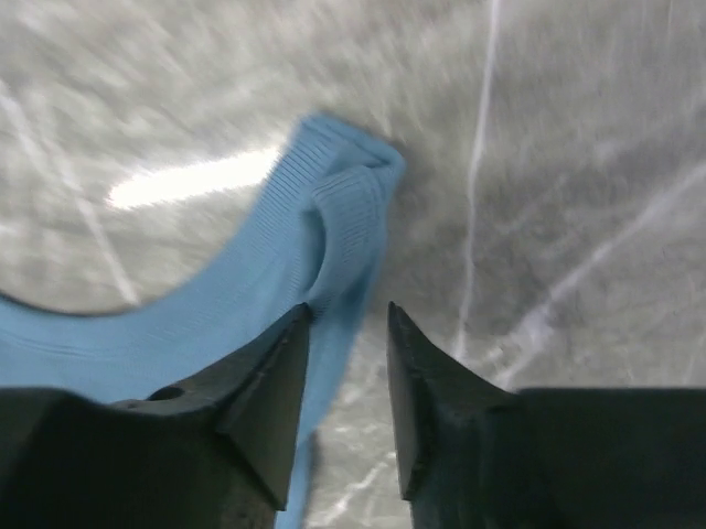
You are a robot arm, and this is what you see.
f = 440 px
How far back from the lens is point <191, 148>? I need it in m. 0.156 metres
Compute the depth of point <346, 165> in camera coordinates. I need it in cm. 14.8 centimetres
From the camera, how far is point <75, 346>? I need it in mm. 183 millimetres
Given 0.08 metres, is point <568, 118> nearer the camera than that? No
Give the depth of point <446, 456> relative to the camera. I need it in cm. 5.2 centimetres
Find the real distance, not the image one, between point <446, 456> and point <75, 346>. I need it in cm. 18.7 centimetres
